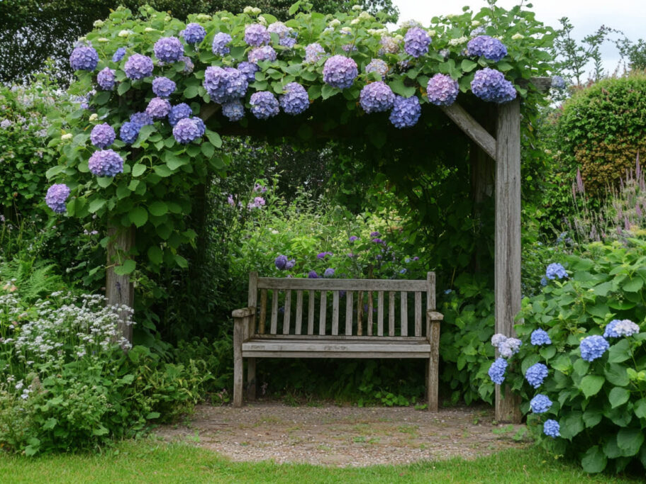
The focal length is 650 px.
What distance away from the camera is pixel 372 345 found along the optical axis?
467 centimetres

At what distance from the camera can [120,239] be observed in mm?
4147

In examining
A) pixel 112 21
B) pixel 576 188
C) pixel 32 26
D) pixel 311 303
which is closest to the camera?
pixel 112 21

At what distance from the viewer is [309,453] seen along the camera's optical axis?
368cm

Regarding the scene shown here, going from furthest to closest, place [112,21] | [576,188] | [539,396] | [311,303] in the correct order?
1. [576,188]
2. [311,303]
3. [112,21]
4. [539,396]

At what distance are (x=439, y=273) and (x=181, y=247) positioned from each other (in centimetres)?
222

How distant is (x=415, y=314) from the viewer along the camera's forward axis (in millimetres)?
5148

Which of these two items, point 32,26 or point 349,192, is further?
point 32,26

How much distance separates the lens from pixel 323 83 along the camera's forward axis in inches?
157

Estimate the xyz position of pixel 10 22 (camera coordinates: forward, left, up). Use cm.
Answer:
(1494, 711, 501)

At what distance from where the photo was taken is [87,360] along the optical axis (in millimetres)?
3791

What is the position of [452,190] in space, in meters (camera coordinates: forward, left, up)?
(5.29, -1.06, 0.42)

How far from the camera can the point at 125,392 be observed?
392cm

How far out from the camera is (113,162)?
3.70 meters

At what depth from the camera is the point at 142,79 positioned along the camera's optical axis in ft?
12.8

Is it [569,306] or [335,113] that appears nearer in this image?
[569,306]

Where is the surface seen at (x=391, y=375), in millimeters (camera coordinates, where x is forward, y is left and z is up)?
(5128, -538, -1054)

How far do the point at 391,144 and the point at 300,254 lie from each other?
1569 millimetres

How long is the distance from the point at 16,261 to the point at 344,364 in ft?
8.56

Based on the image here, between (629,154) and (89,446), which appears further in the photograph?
(629,154)

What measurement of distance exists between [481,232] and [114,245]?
2695 millimetres

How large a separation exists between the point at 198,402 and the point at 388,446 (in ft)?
5.52

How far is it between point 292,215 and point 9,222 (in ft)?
10.7
